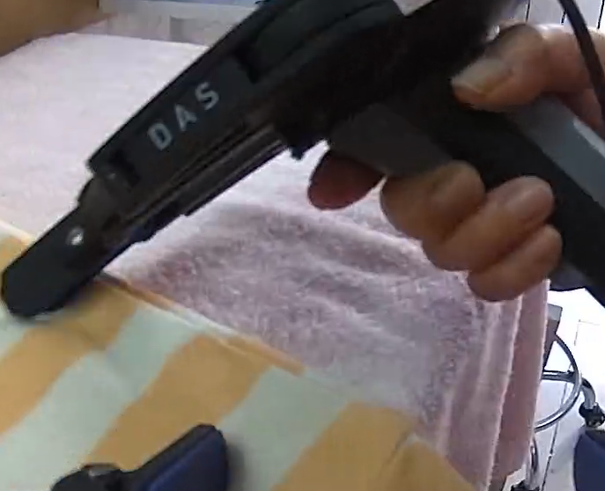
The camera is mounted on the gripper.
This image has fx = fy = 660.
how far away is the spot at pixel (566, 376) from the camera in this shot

The camera's distance to the spot at pixel (566, 376) comes out to 100.3cm.

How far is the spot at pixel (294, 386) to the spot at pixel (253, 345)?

The distance separating the spot at pixel (294, 386) and the spot at pixel (253, 345) is roughly 2.1cm.

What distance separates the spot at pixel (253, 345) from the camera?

The distance between the lens and the spot at pixel (253, 345) is 19.0cm.

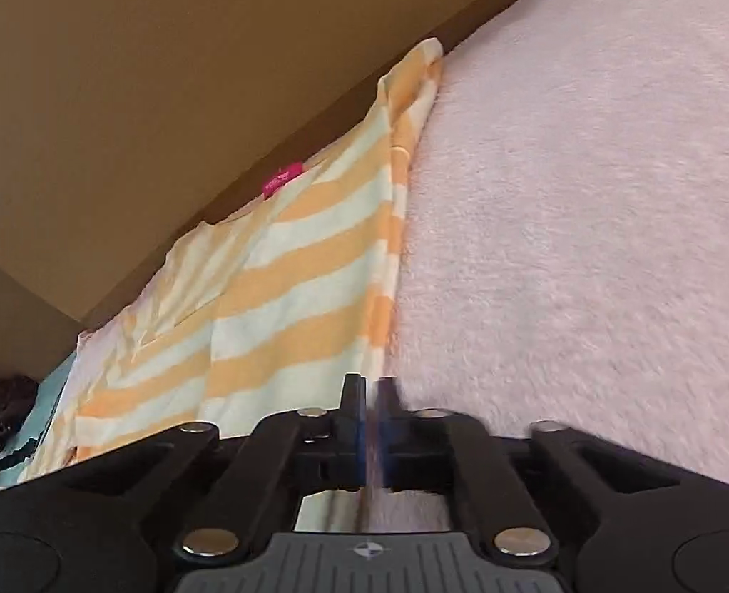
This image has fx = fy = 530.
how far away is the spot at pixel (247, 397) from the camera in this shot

The camera's distance to the spot at pixel (247, 397) comes out to 24.4cm.

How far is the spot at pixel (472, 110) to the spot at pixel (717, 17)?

The distance separating the spot at pixel (472, 110) and the spot at pixel (717, 17) is roughly 14.6cm.

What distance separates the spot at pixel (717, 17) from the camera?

The distance between the lens and the spot at pixel (717, 17) is 17.7cm.

